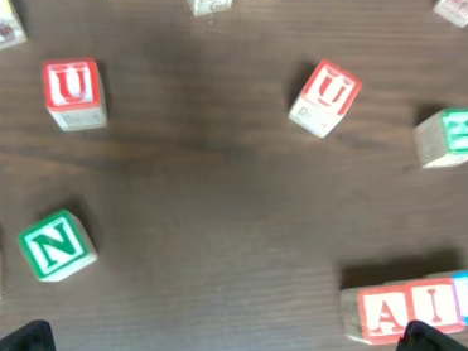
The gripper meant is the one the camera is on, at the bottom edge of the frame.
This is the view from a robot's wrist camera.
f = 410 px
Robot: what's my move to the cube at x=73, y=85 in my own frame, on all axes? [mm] 87 to the left; 27 up; 174 forward
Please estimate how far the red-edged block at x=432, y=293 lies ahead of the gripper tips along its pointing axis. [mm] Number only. 121
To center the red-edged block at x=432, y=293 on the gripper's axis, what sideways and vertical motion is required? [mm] 124 to the right; 83 down
